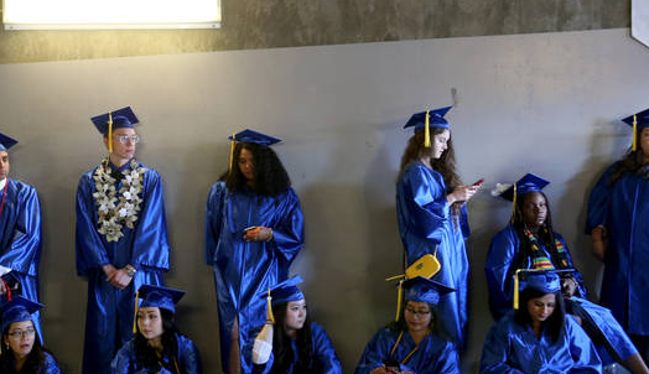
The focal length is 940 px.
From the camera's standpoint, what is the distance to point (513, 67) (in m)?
7.00

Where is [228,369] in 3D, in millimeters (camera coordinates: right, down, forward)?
(-638, 1213, 6160)

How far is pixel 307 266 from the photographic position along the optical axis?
674 centimetres

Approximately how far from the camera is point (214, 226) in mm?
6268

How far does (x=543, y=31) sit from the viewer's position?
23.1 ft

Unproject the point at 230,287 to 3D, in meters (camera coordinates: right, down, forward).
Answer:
(-0.61, 0.66, 6.04)

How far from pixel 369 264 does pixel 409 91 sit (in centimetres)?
129

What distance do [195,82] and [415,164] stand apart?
1.66 metres

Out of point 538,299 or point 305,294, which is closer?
point 538,299

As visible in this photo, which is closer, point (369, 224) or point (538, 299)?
point (538, 299)

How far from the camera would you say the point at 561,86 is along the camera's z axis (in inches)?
277

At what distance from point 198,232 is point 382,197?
135 cm

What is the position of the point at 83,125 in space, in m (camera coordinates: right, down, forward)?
(-1.69, -0.43, 6.53)

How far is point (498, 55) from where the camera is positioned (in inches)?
275

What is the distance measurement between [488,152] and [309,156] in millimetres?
1322

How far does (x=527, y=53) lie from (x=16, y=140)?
12.2ft

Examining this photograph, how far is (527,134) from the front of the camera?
699 centimetres

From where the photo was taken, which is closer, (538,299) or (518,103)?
(538,299)

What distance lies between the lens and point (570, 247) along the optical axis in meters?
6.97

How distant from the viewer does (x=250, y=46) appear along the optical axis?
6705 millimetres

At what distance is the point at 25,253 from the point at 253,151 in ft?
5.29
